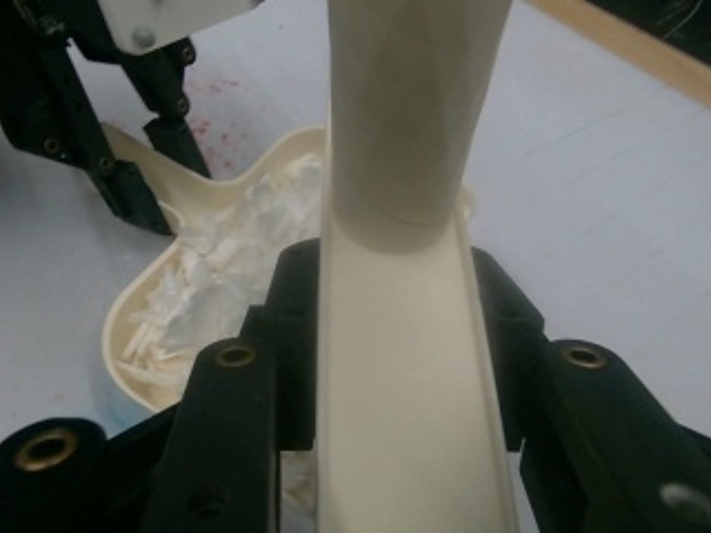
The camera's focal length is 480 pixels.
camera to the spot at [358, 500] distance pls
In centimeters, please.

Maybe 6.5 cm.

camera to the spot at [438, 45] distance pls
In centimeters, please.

Maybe 6.4 cm.

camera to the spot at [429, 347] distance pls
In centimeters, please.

Maybe 7.9 cm.

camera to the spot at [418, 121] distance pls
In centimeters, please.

Maybe 7.3 cm.

